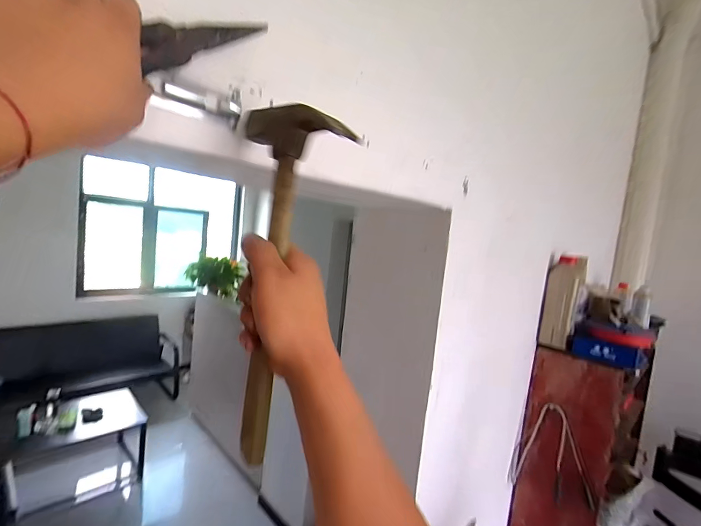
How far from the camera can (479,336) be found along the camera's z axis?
4.587ft

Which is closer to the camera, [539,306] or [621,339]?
[621,339]

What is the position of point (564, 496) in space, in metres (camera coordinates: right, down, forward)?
(0.678, 0.739, 1.125)

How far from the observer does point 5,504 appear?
1.610 m

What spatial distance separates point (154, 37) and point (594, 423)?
1341 millimetres

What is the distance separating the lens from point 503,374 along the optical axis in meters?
1.292

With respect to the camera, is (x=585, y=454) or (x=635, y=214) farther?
(x=635, y=214)

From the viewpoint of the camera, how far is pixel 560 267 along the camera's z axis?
1144mm

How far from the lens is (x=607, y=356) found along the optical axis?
1.040 meters

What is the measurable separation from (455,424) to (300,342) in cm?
140.4

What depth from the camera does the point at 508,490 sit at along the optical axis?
1226mm

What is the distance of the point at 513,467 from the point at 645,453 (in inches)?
34.93

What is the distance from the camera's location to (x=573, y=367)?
1.098m

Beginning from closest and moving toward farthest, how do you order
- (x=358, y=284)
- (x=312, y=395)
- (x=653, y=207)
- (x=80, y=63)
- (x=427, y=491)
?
(x=80, y=63), (x=312, y=395), (x=358, y=284), (x=427, y=491), (x=653, y=207)

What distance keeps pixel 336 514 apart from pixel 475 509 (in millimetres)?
1408

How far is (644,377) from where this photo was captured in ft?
5.852

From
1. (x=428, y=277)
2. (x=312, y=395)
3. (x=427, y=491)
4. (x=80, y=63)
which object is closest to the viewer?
(x=80, y=63)

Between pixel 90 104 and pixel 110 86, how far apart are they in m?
0.020

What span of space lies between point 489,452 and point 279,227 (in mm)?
1338

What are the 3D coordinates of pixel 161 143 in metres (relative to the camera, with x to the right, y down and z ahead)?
(-0.172, -0.109, 0.323)

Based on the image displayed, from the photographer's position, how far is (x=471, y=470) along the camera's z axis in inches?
53.11

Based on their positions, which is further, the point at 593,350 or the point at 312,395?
the point at 593,350

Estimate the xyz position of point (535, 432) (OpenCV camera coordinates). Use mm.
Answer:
(606, 555, 1164)
